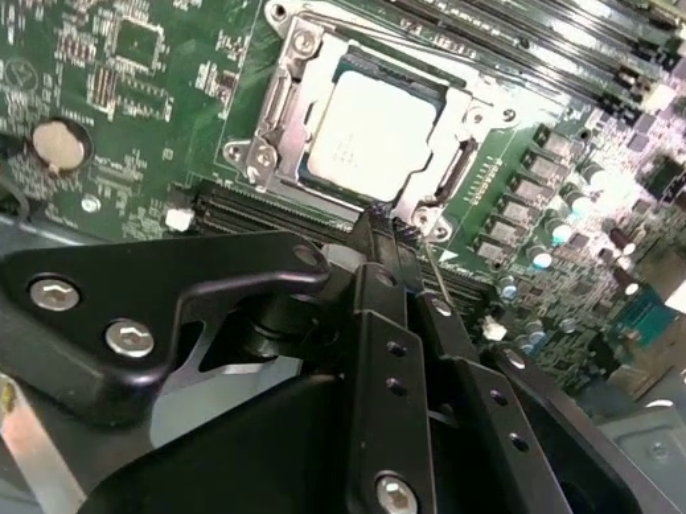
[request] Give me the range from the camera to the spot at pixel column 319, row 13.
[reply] 19 centimetres.
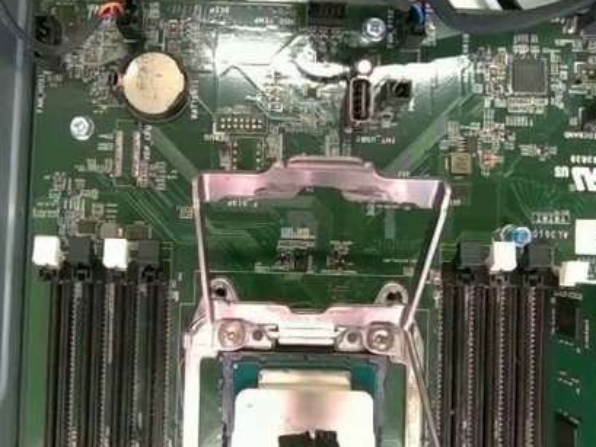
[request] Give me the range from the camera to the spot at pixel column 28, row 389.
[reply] 18 centimetres.
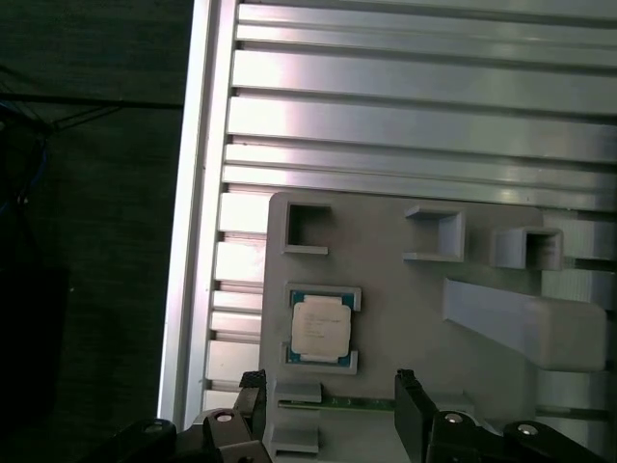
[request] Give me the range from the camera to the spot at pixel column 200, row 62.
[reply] 31 centimetres.
